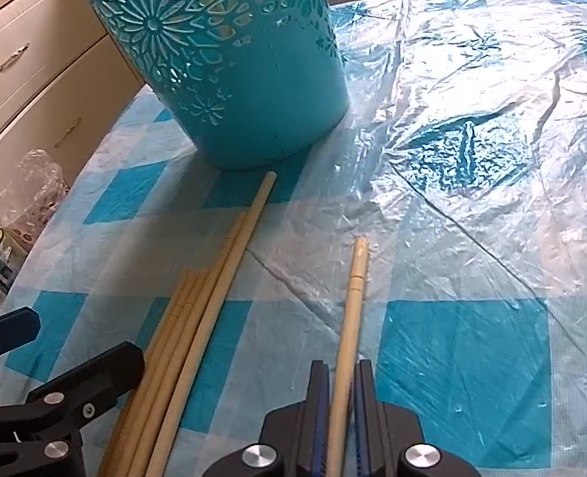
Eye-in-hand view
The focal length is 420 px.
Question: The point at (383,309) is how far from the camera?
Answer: 15.0 centimetres

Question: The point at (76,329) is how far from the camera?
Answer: 21.2 centimetres

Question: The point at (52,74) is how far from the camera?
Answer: 119.7 centimetres

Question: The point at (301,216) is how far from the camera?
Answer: 20.2 centimetres

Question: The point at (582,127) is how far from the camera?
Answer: 17.2 centimetres

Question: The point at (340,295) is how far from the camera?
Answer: 16.2 centimetres

